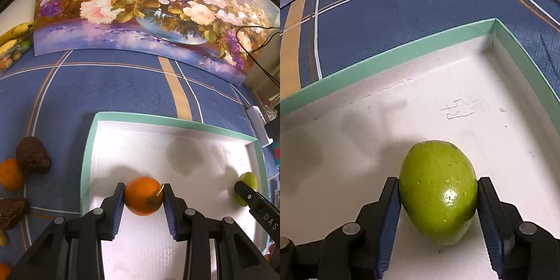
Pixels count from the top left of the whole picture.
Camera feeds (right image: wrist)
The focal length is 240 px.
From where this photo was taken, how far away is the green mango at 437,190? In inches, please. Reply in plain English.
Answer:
Measured from the camera, the green mango at 437,190 is 4.0 in away.
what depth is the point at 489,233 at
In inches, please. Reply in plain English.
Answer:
Along the camera's viewing axis, the point at 489,233 is 3.4 in out.
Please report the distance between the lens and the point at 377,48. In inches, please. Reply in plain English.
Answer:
From the lens, the point at 377,48 is about 7.1 in away.
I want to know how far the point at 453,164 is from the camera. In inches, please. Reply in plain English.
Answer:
The point at 453,164 is at a depth of 4.2 in.
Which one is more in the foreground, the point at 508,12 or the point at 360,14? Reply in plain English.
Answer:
Checking the point at 508,12 against the point at 360,14, the one with less depth is the point at 508,12.
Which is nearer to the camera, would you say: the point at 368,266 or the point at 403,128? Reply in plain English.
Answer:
Comparing how far the point at 368,266 and the point at 403,128 are from the camera, the nearer is the point at 368,266.
